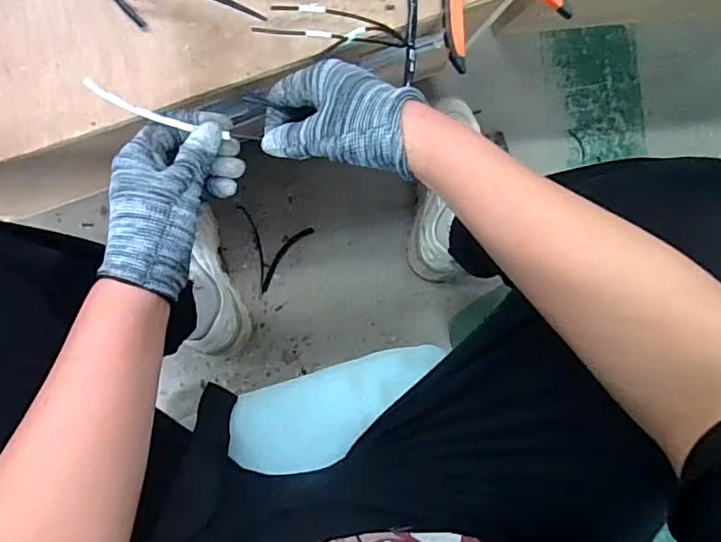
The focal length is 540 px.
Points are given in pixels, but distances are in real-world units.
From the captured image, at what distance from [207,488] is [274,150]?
0.252 metres

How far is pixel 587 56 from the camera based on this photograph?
782mm

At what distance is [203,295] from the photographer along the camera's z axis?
24.73 inches

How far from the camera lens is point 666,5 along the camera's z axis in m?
0.800

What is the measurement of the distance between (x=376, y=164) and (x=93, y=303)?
20.0 cm

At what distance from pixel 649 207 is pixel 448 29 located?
22.6cm

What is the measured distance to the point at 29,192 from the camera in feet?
2.076

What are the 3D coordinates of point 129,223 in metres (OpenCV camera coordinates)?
(-0.151, -0.032, 0.346)

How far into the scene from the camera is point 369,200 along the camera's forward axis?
76.0 centimetres

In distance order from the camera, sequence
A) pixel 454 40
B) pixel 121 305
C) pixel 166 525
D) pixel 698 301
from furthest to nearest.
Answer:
pixel 454 40, pixel 166 525, pixel 121 305, pixel 698 301

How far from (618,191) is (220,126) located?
33.7 cm

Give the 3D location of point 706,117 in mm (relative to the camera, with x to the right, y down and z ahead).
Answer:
(544, -243, 833)

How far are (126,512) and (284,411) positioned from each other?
0.667 feet

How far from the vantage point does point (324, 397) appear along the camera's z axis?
0.522m

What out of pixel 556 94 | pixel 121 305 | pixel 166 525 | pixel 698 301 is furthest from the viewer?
pixel 556 94

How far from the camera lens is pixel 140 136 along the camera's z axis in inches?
14.38

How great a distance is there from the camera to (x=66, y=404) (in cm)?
31.2

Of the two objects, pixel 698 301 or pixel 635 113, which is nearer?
pixel 698 301

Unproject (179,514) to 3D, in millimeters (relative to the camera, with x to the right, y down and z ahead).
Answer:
(-125, 165, 387)

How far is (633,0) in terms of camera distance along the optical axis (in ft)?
2.640

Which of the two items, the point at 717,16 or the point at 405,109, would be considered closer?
the point at 405,109

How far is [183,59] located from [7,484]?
32.6 cm

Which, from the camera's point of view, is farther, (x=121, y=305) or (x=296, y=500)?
(x=296, y=500)
